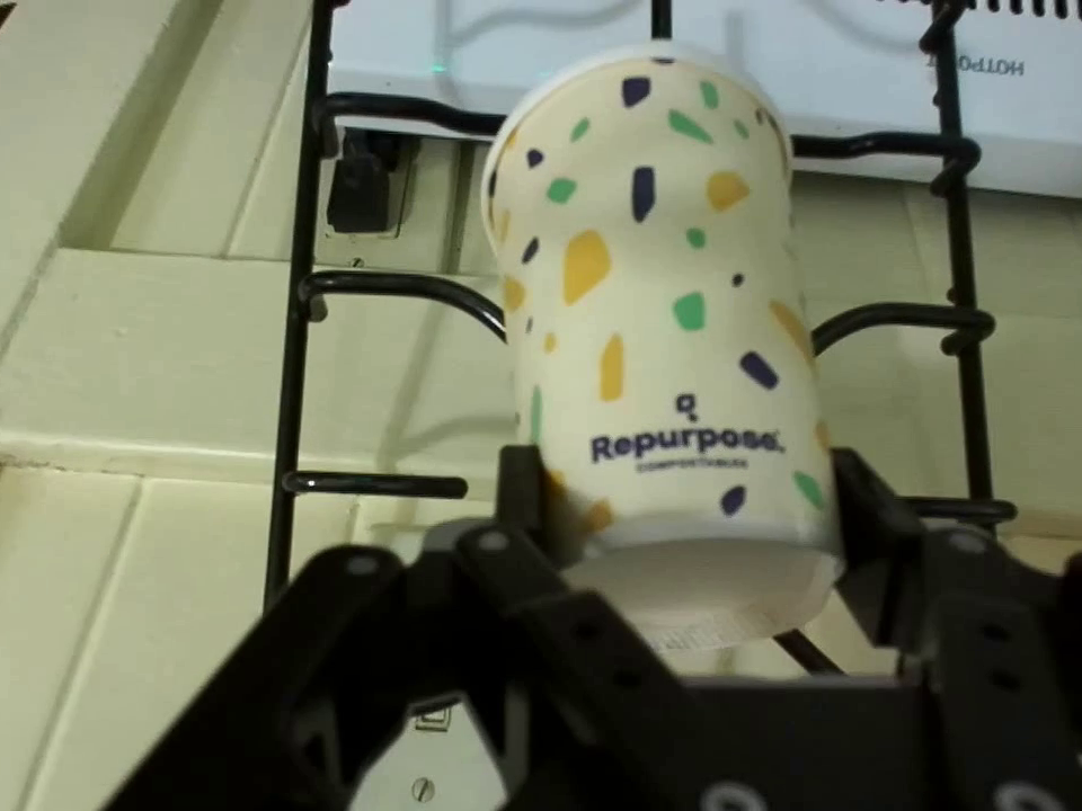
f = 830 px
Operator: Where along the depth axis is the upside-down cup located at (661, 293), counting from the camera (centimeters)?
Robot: Roughly 15.5 cm from the viewpoint.
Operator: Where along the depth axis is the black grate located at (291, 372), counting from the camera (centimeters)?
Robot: Roughly 25.8 cm from the viewpoint.
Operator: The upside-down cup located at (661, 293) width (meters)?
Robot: Looks like 0.058 m.
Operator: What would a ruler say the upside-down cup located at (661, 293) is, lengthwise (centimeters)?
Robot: 13.0 cm, roughly.
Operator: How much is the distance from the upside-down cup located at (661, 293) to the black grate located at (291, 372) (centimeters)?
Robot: About 14.3 cm.
